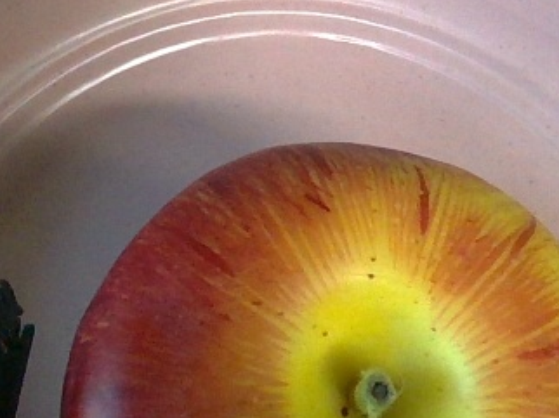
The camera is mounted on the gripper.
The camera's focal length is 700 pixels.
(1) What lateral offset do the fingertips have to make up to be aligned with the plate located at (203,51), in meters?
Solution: The lateral move that lines the hand up with the plate located at (203,51) is 0.015 m to the left.
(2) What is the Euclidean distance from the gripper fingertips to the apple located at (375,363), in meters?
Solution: The Euclidean distance from the gripper fingertips to the apple located at (375,363) is 0.030 m.
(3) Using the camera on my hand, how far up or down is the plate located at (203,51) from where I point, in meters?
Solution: In the end effector frame, the vertical misalignment between the approach axis and the plate located at (203,51) is 0.013 m up.
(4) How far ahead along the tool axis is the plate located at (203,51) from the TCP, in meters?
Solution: The axial distance from the jaws to the plate located at (203,51) is 0.061 m.
